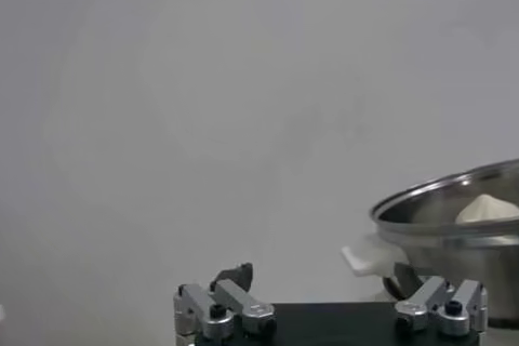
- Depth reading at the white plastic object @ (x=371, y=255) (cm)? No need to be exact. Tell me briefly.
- Around 31 cm.
